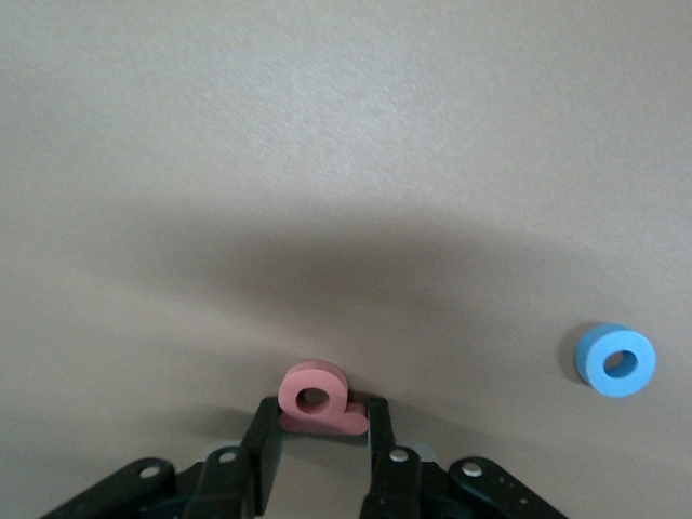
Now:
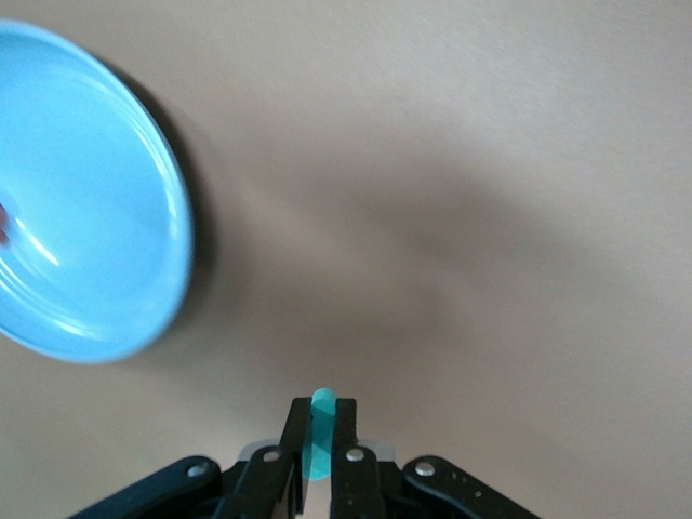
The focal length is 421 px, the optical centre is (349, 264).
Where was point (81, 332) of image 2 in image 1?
out of view
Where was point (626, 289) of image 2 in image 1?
[327, 115]
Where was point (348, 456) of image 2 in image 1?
on the gripper
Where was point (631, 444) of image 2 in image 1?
[451, 365]
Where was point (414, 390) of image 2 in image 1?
[108, 395]
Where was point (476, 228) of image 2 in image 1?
[75, 91]
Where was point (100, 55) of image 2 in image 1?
out of view
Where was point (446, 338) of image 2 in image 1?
[114, 290]
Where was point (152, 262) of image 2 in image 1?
out of view
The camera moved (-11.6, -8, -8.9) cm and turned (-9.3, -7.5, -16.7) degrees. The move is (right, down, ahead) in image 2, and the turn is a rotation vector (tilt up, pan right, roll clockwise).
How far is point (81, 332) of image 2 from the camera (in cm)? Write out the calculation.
In image 1: out of view, so can't triangulate
Depth ≈ 28.2 cm
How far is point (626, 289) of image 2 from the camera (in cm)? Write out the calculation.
In image 1: (327, 115)
Lens distortion: small
With the camera's turn undone = (327, 115) rotated by (9.3, 7.5, 16.7) degrees = (440, 40)
Shift in y = 40 − 289 = -249 px
Pixels from centre = 40 − 264 = -224 px
Depth = (focal length × move down − pixels from centre × move ahead) ÷ shift = (421 × (-8) − (-224) × (-8.9)) ÷ (-249) = (-3368 − 1993.6) ÷ (-249) = -5361.6 ÷ (-249) = 21.5 cm
